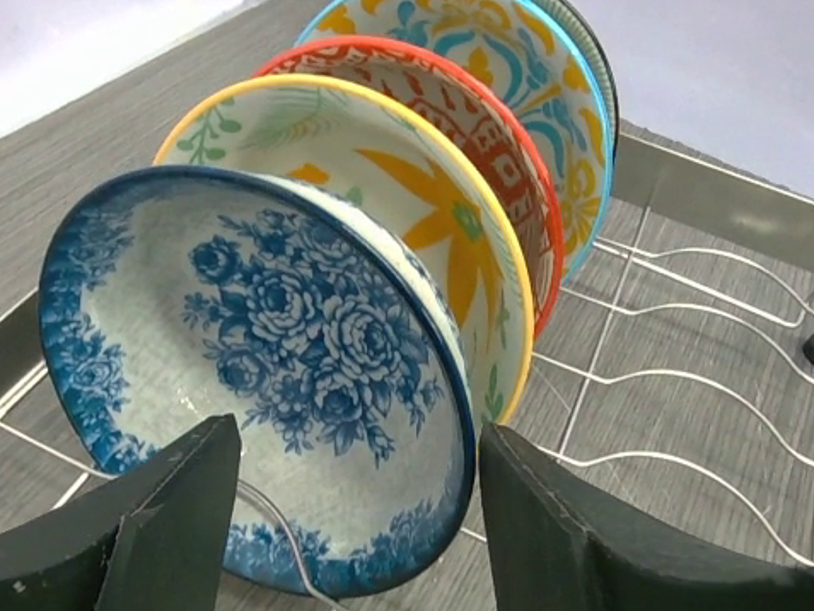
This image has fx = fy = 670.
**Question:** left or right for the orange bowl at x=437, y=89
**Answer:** right

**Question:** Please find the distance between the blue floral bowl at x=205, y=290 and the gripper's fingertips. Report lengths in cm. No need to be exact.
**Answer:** 8

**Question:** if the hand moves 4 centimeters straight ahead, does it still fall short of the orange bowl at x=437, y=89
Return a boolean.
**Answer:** True

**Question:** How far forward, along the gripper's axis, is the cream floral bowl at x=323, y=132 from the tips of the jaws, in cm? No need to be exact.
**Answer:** 7

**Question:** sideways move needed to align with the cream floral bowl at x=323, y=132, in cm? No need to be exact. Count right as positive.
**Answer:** -1

